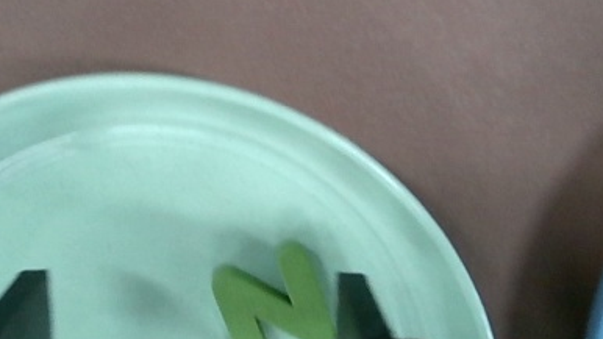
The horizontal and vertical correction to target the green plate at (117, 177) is 2.2 cm to the left and 3.5 cm up.
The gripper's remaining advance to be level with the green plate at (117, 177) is 1.5 cm.
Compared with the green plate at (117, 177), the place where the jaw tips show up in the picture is lower.
